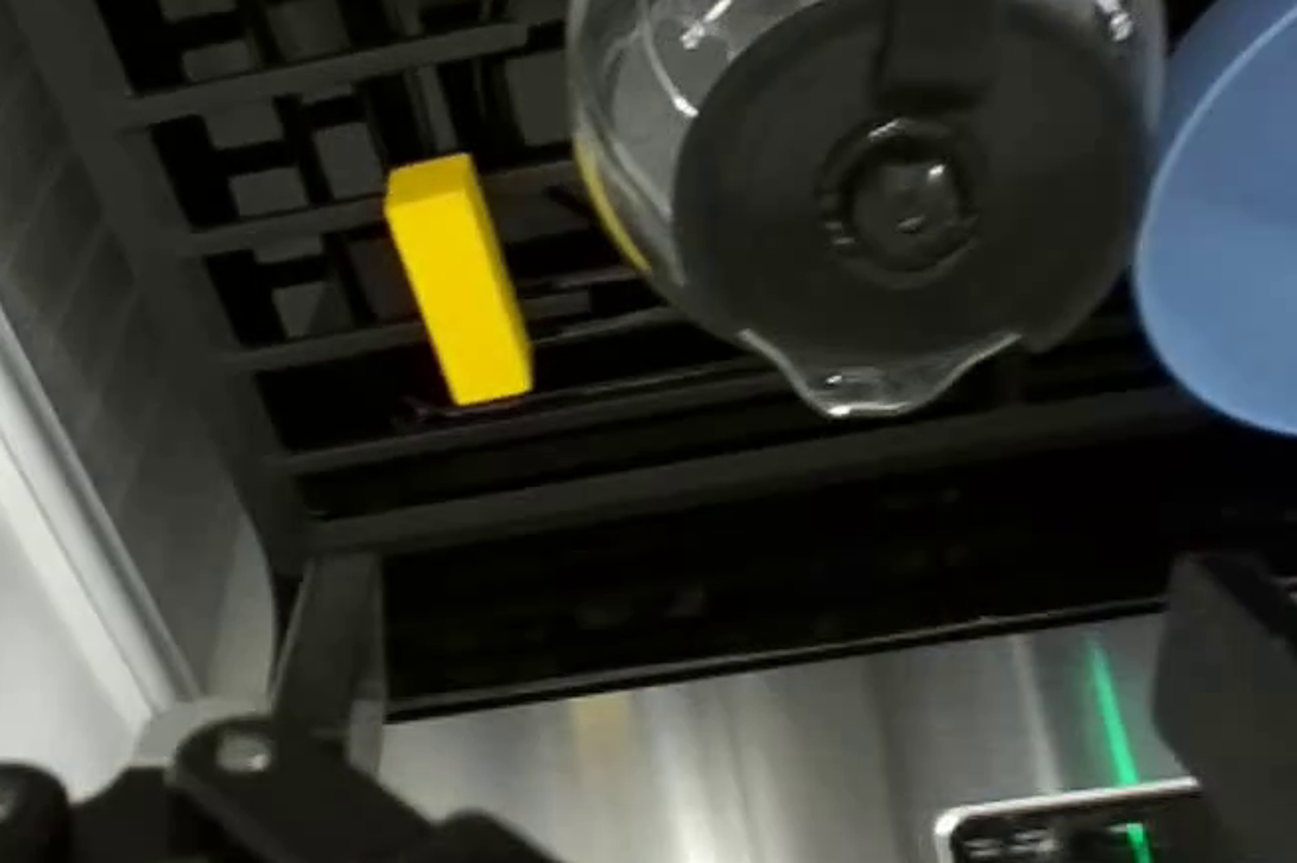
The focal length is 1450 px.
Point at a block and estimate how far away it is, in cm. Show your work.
Pixel: (458, 280)
Edge pixels: (420, 162), (500, 403)
Span in pixels = √((500 − 420)² + (403 − 162)²) = 254 px
Real span ≈ 8.6 cm
Depth = focal length × real span ÷ span in pixels = 1450 × 8.6 ÷ 254 = 49.1 cm
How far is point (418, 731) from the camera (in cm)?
53.2
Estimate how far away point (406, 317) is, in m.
0.522
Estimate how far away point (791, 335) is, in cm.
34.2
